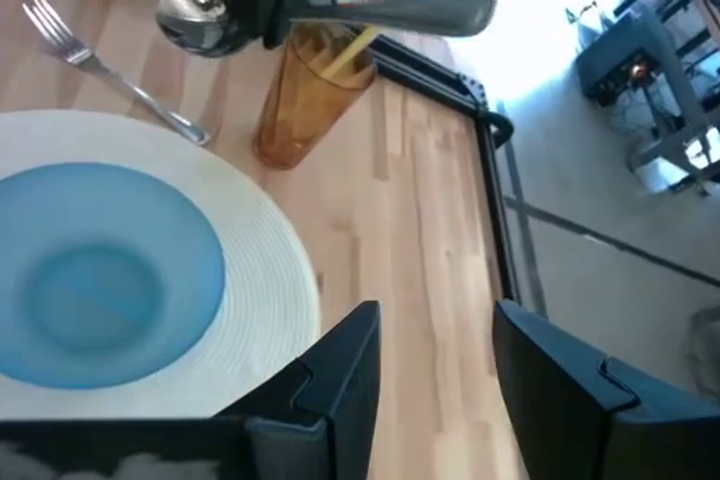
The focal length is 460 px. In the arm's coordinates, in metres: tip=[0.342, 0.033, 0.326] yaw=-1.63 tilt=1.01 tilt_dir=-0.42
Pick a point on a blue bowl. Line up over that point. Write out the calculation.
Blue bowl: at (92, 258)
Going straight down, the gripper lands at: (206, 465)
Offset right in the image ~ -0.127 m
Offset up in the image ~ 0.150 m
Image right, in the arm's axes = (cos(yaw), sin(yaw)) = (cos(-1.63), sin(-1.63)) = (-0.059, -0.998)
Image up, in the arm's axes = (-sin(yaw), cos(yaw)) = (0.998, -0.059)
Move = offset right * image right + offset up * image up = -0.127 * (-0.059, -0.998) + 0.150 * (0.998, -0.059) = (0.157, 0.118) m
New position = tip + move = (0.342, 0.033) + (0.157, 0.118) = (0.499, 0.151) m
Length of the move = sqrt(0.157**2 + 0.118**2) = 0.196 m
Lined up before the move (within 0.02 m)? 0.196 >= 0.02, so no
